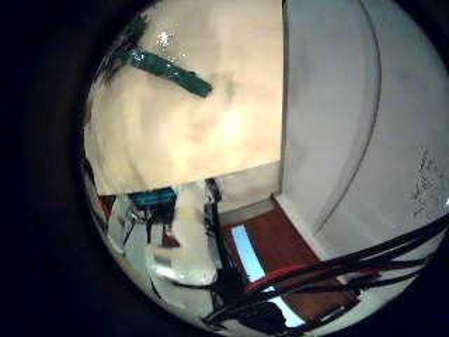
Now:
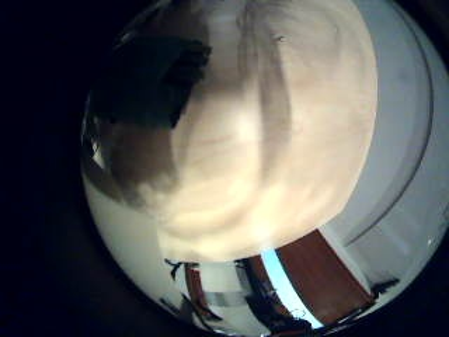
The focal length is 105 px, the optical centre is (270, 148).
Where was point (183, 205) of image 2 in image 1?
[202, 113]
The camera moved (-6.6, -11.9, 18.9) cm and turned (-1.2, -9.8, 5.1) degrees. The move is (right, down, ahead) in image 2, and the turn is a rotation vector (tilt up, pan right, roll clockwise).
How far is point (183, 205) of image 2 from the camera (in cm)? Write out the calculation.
In image 1: (202, 113)
Lens distortion: too large to triangulate
Depth by eye ≈ 5.8 cm
